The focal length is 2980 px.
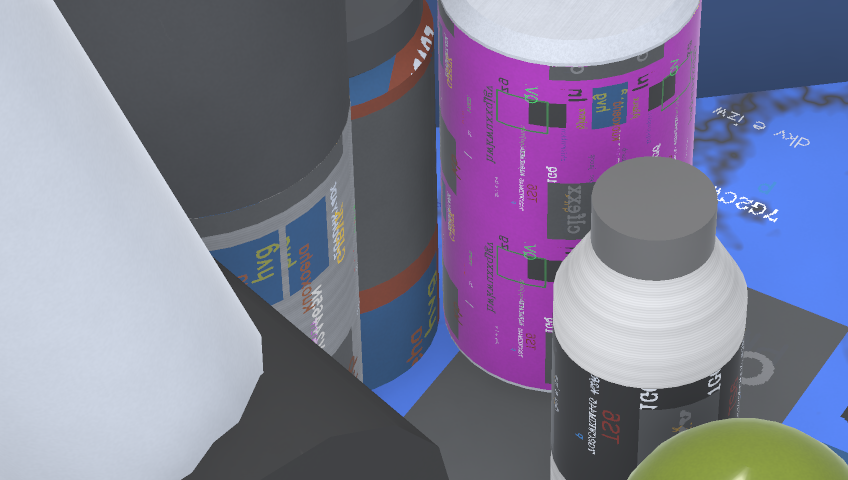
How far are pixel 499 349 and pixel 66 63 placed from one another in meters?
0.322

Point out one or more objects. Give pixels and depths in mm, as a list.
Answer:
- bottle (643, 322): 711 mm

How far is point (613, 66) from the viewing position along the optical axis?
721 mm

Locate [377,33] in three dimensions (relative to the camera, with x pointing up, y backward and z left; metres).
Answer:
(0.050, -0.721, 0.011)

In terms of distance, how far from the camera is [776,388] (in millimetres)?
802

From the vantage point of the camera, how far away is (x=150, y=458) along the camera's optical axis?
543mm

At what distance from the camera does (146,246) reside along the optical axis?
1.695ft

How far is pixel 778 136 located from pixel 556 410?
0.537ft

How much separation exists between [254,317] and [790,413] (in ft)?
0.817

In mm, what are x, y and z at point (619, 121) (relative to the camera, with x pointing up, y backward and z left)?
(29, -734, -48)

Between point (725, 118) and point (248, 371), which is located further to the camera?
point (725, 118)

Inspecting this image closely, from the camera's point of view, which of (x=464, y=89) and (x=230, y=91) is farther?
(x=464, y=89)

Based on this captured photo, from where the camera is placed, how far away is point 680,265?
2.316ft

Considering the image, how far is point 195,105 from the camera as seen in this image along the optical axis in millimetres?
613

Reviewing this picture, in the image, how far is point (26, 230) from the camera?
1.595 ft

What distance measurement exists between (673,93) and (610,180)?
38mm

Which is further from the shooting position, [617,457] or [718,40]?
[718,40]

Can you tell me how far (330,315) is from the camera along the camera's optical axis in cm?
67.8
